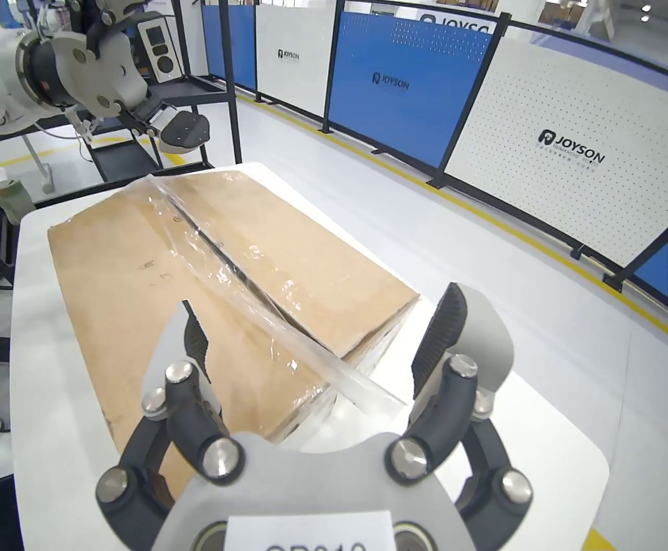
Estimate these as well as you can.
[request] Range to the raised tape strip at (312, 350)?
[reply] 18.1 centimetres
[request] How far away does pixel (542, 527) sit from the point where this was shot?
[reply] 24.3 centimetres
[request] Estimate depth: pixel (181, 131).
[reply] 25.9 centimetres
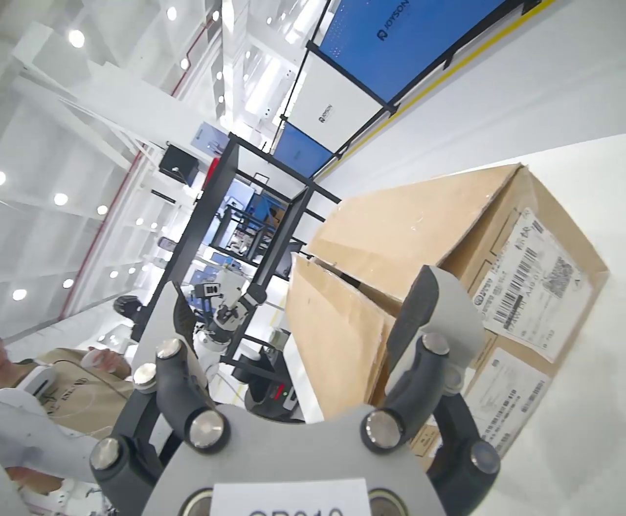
[request] Range to the box at (439, 219)?
[reply] 18.9 centimetres
[request] How far away does pixel (154, 138) sit from the point where this was shot?
[reply] 309.9 centimetres
[request] Estimate depth: pixel (479, 188).
[reply] 16.7 centimetres
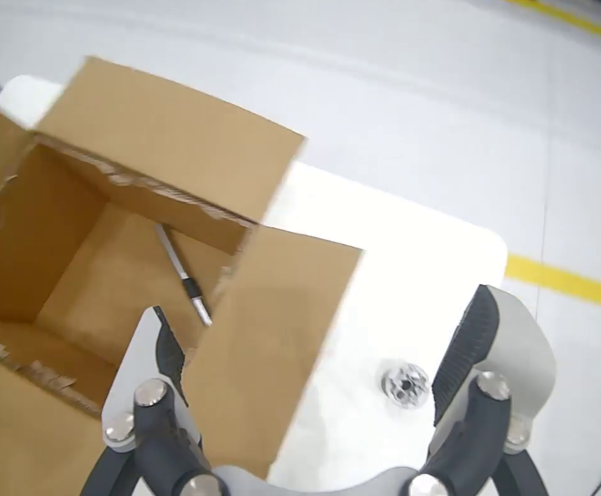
[request] Range to pixel (237, 336)?
[reply] 28.5 centimetres
[request] How far away does the silver pen at (182, 274) sit from the point where this was shot?
[reply] 46.3 centimetres
[request] Estimate depth: pixel (398, 333).
[reply] 44.1 centimetres
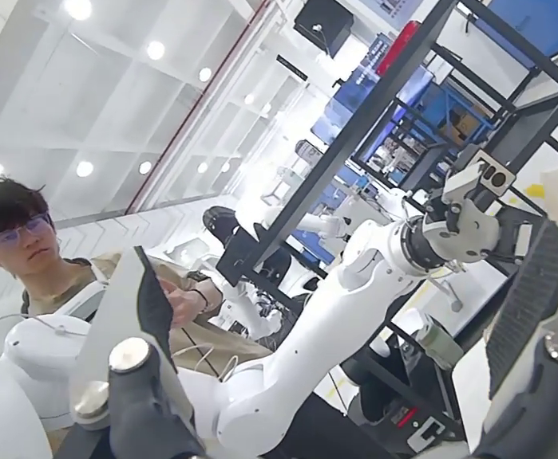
[request] Range to pixel (330, 37)?
[reply] 324.1 centimetres
[request] How far away does pixel (19, 203) sit from the point where this was shot?
[reply] 99.5 centimetres
[request] Estimate depth: pixel (377, 7).
[reply] 298.4 centimetres
